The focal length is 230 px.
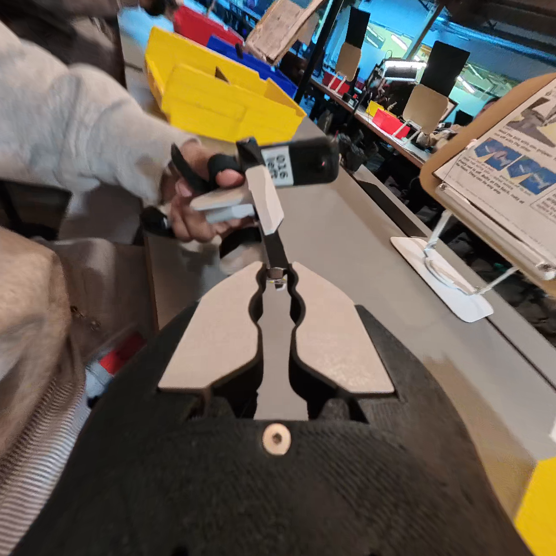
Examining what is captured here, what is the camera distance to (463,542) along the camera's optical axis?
0.126 feet

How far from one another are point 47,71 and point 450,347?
1.903 feet

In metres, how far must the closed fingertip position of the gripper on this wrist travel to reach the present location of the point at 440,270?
0.50

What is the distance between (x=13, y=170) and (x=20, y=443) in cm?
24.9

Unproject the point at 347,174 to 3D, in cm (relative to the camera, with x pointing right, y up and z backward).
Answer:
(21.8, 32.5, -73.0)

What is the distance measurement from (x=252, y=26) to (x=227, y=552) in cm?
576.8

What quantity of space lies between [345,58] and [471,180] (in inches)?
110.48

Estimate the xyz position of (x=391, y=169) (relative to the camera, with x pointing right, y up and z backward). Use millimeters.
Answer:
(979, 937, -2014)

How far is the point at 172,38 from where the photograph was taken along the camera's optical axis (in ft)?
1.57

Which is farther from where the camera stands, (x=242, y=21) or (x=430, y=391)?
(x=242, y=21)

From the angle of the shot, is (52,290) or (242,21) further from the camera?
(242,21)

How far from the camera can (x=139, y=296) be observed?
30.1 cm

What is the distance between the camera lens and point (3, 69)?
0.661 ft

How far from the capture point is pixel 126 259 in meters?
0.33

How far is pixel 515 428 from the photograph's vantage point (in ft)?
0.98

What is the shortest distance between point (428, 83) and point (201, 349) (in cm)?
239.9

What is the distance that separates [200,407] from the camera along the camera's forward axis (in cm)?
6.3

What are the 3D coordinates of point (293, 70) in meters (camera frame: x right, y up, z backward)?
(0.235, 3.205, -3.609)

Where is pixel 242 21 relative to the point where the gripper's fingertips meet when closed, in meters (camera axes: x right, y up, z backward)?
(-0.608, 4.360, -3.822)

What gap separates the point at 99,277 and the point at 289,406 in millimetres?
275

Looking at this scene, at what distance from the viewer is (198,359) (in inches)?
2.83

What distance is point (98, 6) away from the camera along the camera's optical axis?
0.65 metres

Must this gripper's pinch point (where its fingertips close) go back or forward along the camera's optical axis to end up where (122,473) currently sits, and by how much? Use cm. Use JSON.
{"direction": "back", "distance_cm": 10.1}

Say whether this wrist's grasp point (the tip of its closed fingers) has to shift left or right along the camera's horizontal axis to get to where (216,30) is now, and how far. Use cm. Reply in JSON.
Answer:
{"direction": "left", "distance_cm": 27.9}

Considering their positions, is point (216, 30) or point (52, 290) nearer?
point (52, 290)

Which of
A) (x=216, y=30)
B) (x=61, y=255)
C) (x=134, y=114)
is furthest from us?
(x=216, y=30)

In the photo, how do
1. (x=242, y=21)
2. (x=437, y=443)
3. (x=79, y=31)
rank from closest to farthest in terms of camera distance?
(x=437, y=443), (x=79, y=31), (x=242, y=21)
